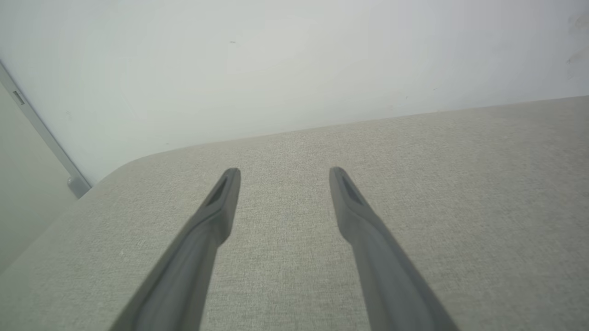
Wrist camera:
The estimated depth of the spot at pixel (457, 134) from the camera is 32 cm.
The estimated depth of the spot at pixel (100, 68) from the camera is 55 cm.
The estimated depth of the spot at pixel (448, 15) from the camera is 48 cm.
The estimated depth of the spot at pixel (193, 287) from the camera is 7 cm.
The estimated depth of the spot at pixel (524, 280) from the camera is 15 cm.
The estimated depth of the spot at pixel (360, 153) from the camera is 31 cm.
